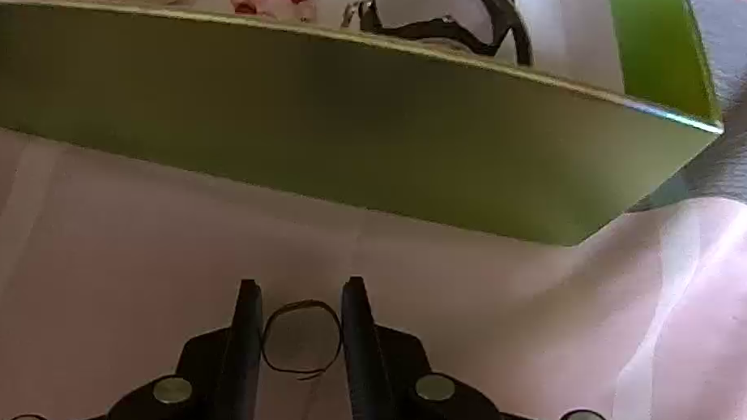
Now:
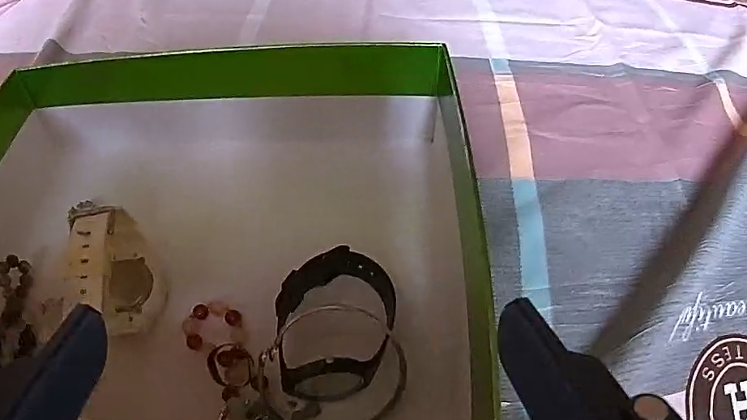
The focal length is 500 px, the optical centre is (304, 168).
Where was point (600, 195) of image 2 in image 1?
out of view
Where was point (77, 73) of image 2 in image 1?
out of view
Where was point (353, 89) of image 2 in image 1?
out of view
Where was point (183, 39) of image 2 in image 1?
out of view
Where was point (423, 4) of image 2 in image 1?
out of view
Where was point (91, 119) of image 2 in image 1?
out of view
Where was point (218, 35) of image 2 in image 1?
out of view
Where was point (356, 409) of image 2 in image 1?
hidden
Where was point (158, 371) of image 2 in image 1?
hidden
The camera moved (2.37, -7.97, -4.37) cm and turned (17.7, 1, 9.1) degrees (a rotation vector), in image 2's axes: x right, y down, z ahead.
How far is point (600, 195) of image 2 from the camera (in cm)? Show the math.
Match in image 1: out of view, so can't triangulate
Estimated depth ≈ 26.3 cm
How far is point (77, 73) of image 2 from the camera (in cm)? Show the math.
Match in image 1: out of view, so can't triangulate
Estimated depth ≈ 29.0 cm
